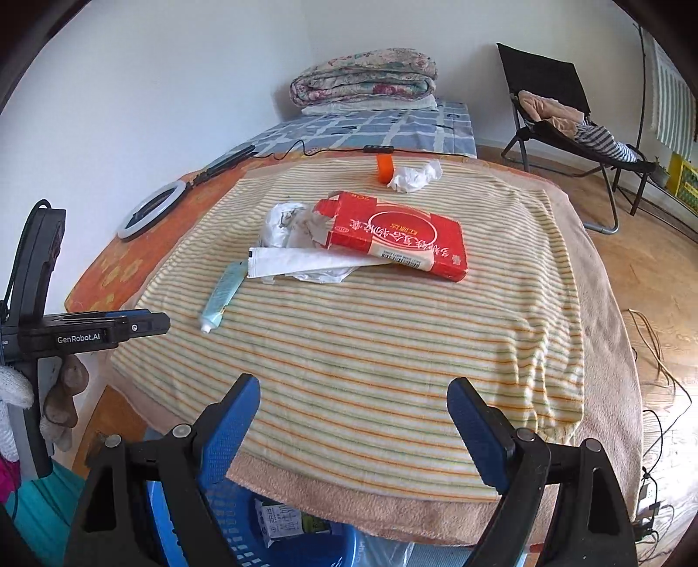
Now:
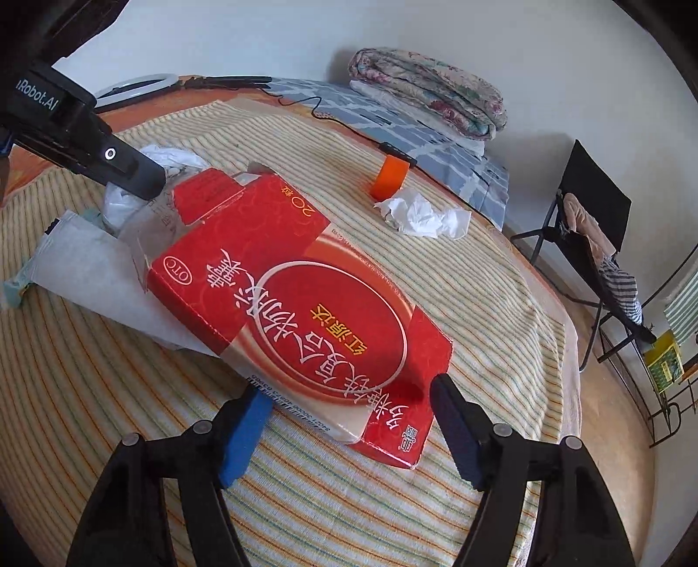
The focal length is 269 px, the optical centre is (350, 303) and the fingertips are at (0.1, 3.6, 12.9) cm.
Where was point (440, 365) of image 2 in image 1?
[456, 231]
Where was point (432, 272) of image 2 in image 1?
[436, 202]
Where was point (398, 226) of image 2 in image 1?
[405, 190]
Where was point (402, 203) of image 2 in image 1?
[400, 177]
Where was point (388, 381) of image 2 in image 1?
[433, 240]
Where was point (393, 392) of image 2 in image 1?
[438, 243]
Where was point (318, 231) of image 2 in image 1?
[375, 203]
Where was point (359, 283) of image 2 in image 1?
[402, 213]
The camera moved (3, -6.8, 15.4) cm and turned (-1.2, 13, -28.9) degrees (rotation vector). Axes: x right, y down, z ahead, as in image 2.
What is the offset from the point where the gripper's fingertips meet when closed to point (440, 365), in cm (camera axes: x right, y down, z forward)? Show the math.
In image 1: (456, 231)
Lens distortion: small
Without the rotation = (456, 231) rotated by (1.2, -13, 28.9) degrees = (414, 272)
Parallax in y = 272 − 365 = -93 px
Pixels from centre = 272 − 303 = -31 px
Depth = (focal length × move down − pixels from centre × move ahead) / parallax = (269 × (-6.8) − (-31) × 15.4) / (-93) = (-1829.2 − (-477.4)) / (-93) = -1351.8 / (-93) = 14.5 cm
Right of the camera ≈ 5.2 cm
Down from the camera ≈ 3.6 cm
Offset = (right, down, depth) − fingertips = (5.2, 3.6, 14.5) − (0.1, 3.6, 12.9) = (5.1, 0.0, 1.6) cm
Would closing now pinch that exact spot? no
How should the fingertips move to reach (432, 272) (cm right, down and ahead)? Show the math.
In image 1: (436, 202)
Lens distortion: too large to triangulate
Estimated depth ≈ 21.2 cm
Right of the camera ≈ 6.7 cm
Down from the camera ≈ -2.5 cm
Offset = (right, down, depth) − fingertips = (6.7, -2.5, 21.2) − (0.1, 3.6, 12.9) = (6.6, -6.1, 8.3) cm
Would closing now pinch that exact spot? no
